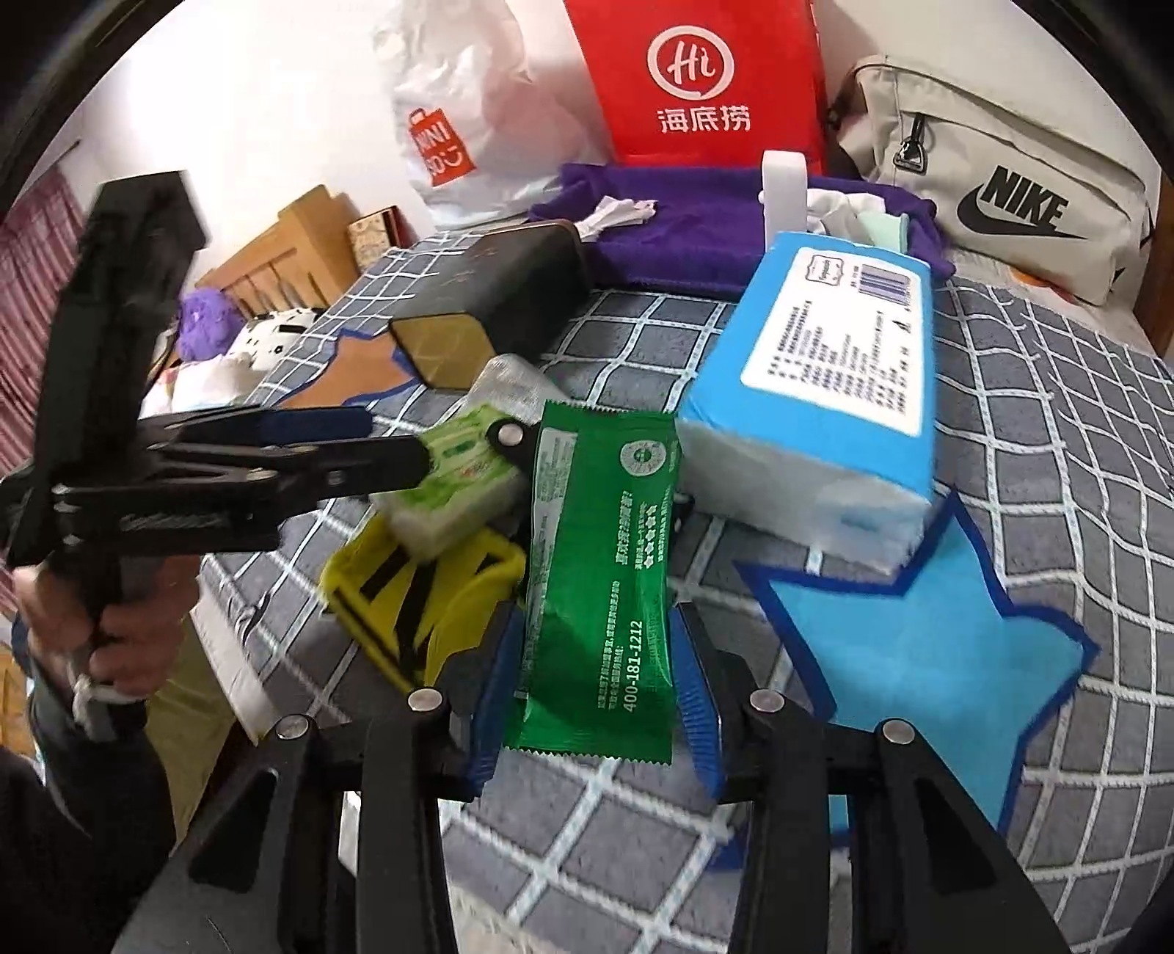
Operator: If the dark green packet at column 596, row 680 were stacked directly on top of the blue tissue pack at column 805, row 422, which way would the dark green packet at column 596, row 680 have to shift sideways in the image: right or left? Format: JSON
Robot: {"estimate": "right"}
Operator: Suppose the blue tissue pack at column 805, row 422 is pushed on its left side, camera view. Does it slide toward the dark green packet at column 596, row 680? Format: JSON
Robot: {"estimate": "no"}
